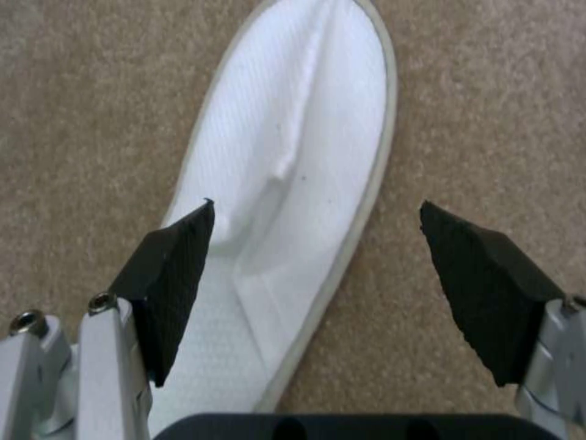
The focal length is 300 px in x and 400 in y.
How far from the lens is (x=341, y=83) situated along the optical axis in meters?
0.166

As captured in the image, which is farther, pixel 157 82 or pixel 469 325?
pixel 157 82

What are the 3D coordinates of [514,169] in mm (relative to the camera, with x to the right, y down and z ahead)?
(120, -20, 159)

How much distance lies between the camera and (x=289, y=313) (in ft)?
0.483

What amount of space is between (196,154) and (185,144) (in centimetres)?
2.1

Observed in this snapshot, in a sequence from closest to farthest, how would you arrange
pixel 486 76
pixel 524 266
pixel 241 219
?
pixel 524 266 < pixel 241 219 < pixel 486 76

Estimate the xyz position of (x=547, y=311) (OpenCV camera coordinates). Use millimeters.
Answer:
(64, 17, 74)

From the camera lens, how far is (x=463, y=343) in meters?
0.141

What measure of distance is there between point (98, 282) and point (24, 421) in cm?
12.2

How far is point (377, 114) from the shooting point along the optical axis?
167 millimetres

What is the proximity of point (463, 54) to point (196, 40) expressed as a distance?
0.176 metres

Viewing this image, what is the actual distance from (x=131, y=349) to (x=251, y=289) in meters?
0.075

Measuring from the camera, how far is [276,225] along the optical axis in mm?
150

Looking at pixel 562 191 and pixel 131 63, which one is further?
pixel 131 63

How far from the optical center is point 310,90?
15.2 centimetres

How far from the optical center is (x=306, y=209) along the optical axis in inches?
6.06

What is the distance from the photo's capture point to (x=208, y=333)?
0.150 metres
